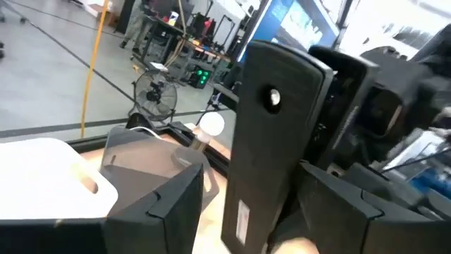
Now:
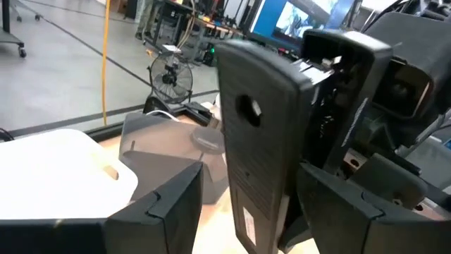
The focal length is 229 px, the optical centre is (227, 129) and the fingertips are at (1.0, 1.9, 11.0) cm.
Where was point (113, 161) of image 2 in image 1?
[94, 174]
